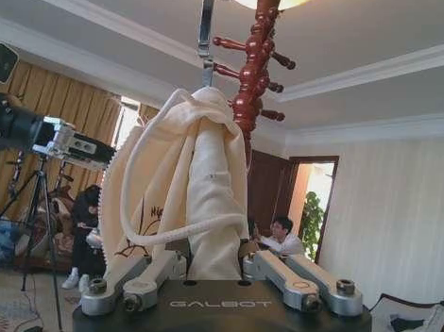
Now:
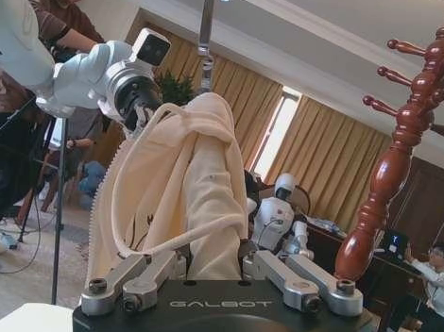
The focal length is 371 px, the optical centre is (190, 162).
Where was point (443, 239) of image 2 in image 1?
[279, 213]
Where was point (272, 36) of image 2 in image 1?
[102, 47]
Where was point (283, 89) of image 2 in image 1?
[122, 99]
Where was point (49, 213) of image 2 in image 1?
out of view
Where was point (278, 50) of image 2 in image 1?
[110, 61]
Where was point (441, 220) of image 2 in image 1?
[274, 198]
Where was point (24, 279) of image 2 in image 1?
out of view
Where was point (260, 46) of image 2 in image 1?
[91, 58]
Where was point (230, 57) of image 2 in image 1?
[61, 71]
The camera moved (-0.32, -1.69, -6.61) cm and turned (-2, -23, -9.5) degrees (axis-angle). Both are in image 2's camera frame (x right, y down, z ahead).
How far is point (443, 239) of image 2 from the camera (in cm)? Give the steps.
In image 1: (279, 213)
Lens distortion: small
Corrected for the turn = (279, 213) rotated by (2, 23, 9.5) degrees = (451, 239)
Disparity in x = 451 − 443 = 8 px, too small to triangulate
Depth by eye ≈ 459.5 cm
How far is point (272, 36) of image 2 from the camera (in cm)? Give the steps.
In image 1: (102, 47)
Lens distortion: small
Corrected for the turn = (102, 47) rotated by (2, 23, 9.5) degrees = (274, 32)
Disparity in y = 32 − 36 = -4 px, too small to triangulate
Depth by eye ≈ 423.8 cm
